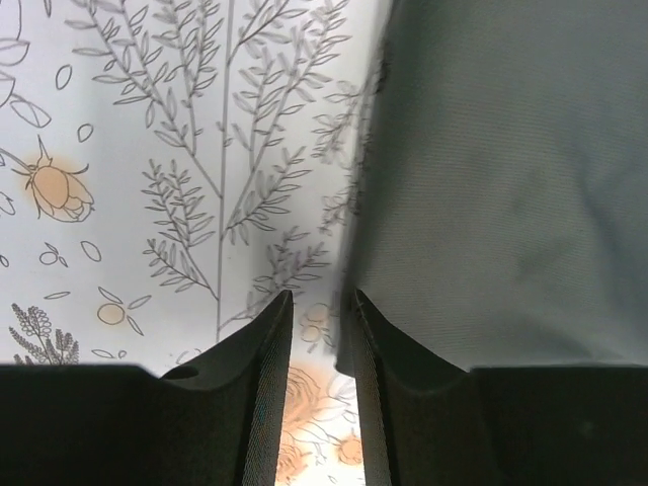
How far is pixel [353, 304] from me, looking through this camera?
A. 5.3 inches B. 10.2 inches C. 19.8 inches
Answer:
A.
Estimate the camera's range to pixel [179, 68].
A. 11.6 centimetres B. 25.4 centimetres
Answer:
A.
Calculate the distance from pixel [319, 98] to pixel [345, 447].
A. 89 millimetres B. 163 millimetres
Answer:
B.
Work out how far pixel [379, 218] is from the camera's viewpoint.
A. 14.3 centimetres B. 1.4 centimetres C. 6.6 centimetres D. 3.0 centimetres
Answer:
A.
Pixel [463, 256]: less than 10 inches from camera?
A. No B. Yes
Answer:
B.
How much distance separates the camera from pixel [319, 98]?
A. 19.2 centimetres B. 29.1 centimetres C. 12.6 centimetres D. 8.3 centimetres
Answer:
C.
